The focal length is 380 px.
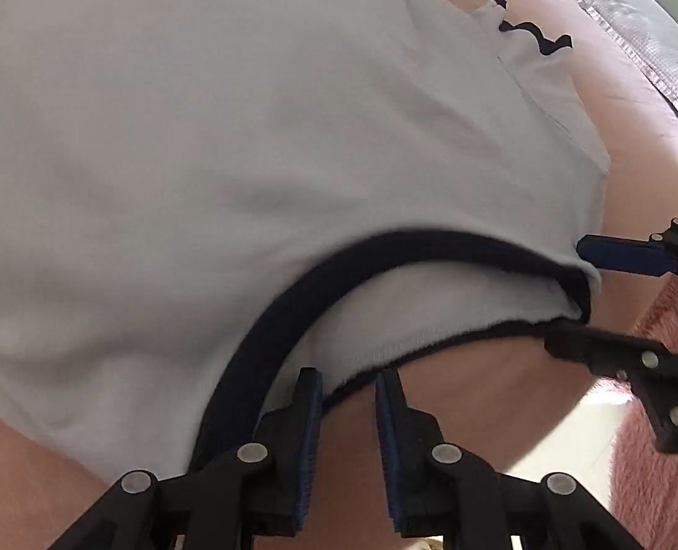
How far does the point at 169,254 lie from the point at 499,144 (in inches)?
6.36

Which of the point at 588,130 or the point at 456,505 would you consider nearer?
the point at 456,505

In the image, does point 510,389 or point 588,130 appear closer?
point 510,389

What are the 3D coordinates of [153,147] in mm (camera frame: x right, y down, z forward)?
(-68, -46, 122)

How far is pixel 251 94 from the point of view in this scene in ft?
0.460

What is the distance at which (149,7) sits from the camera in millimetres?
145

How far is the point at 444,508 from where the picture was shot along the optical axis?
0.067 m

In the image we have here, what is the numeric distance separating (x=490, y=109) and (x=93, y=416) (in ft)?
0.736

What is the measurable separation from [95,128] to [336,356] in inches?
4.95

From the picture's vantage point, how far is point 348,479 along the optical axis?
11.5 cm

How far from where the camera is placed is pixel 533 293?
15.7 centimetres

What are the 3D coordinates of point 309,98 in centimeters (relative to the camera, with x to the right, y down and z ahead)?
(-1.2, -7.3, 14.6)

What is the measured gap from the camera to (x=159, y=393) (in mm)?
102

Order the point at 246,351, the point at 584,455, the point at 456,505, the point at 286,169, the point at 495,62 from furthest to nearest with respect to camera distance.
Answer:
1. the point at 584,455
2. the point at 495,62
3. the point at 286,169
4. the point at 246,351
5. the point at 456,505

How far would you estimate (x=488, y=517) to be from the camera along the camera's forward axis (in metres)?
0.058

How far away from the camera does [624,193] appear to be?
218mm

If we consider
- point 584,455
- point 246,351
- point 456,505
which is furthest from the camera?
point 584,455

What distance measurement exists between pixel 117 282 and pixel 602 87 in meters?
0.413

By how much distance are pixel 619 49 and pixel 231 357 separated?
0.619 meters

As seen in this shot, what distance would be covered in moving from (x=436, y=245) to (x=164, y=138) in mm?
112

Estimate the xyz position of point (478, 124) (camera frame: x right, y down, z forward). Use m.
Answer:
(0.070, -0.076, 0.173)

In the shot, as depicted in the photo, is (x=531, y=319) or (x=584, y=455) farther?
(x=584, y=455)

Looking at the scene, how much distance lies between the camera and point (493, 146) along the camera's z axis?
0.570ft
